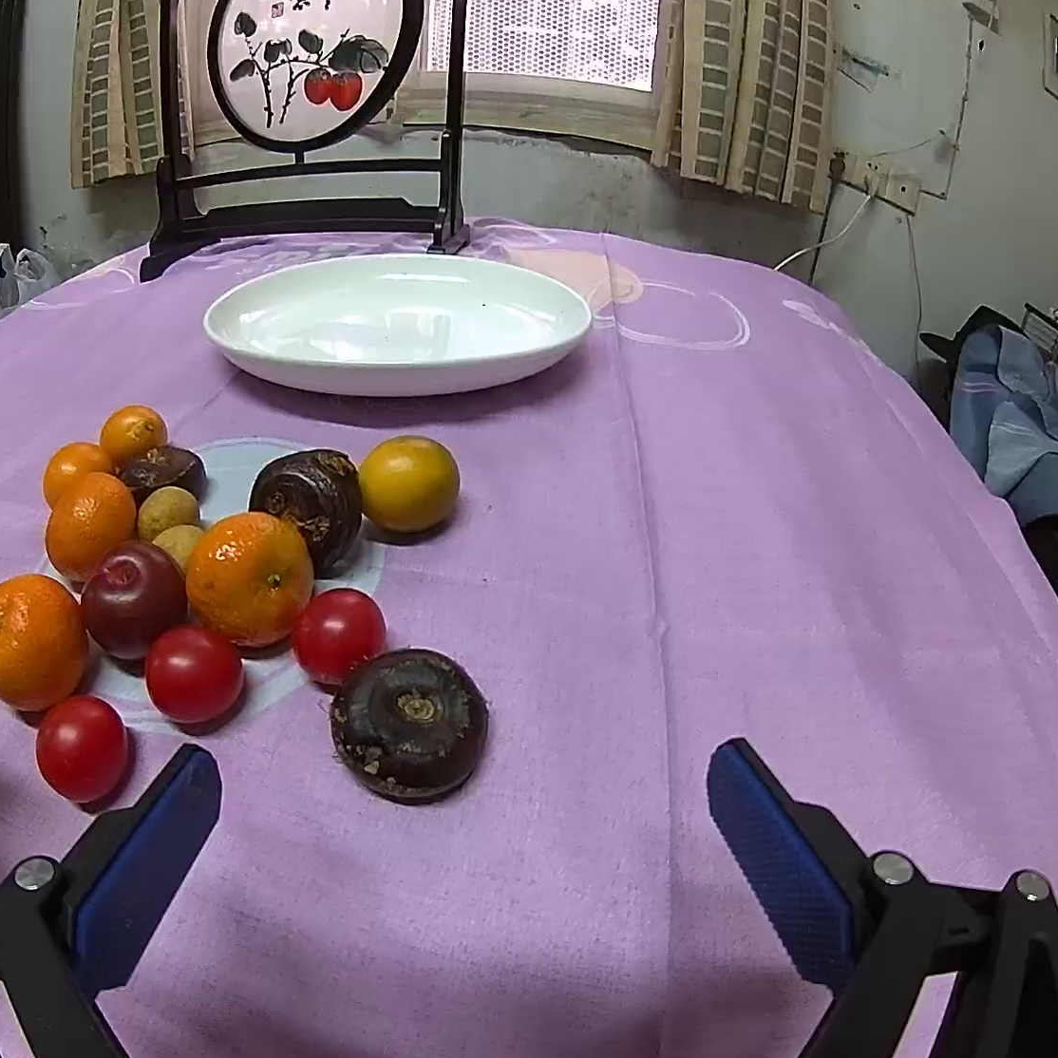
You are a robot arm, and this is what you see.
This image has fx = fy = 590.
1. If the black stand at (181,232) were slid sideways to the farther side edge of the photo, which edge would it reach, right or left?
right
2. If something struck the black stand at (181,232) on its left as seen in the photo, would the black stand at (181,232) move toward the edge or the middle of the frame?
the middle
